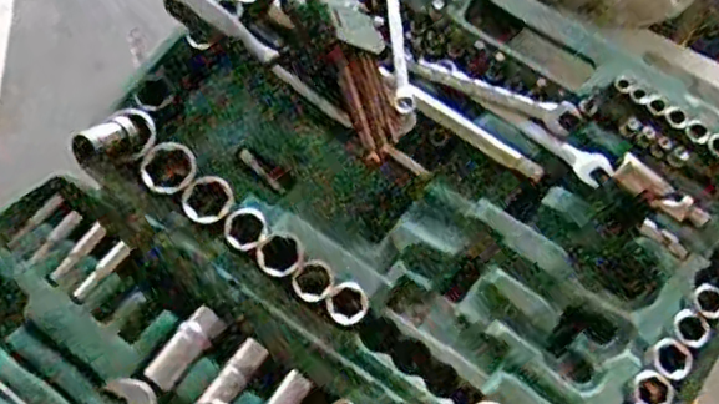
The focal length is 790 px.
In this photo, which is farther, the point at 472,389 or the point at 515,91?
the point at 515,91

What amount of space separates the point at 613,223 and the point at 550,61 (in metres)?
0.130

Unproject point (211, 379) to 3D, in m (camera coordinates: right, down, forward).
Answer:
(-0.096, 0.115, 0.512)

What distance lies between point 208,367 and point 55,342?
0.103m

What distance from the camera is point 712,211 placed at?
544 millimetres

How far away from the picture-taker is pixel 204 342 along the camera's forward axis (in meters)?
0.519

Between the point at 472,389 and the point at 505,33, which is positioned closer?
the point at 472,389

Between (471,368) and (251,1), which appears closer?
(471,368)

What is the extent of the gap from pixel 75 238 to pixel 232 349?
139 millimetres

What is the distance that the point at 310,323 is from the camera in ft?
1.677

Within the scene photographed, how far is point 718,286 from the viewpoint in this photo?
52.5cm

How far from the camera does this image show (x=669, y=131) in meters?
0.560

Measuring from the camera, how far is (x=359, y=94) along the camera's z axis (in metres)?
0.560

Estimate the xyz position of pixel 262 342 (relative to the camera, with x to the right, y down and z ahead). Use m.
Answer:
(-0.064, 0.093, 0.521)

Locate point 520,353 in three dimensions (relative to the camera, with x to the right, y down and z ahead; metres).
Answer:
(0.106, 0.100, 0.521)

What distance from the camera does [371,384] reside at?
1.642 feet

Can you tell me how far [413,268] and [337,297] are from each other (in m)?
0.061

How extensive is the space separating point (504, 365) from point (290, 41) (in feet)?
0.905

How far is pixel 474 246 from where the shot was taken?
54.7 centimetres

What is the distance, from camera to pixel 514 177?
55.9 centimetres

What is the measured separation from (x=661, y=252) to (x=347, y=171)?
0.223 m
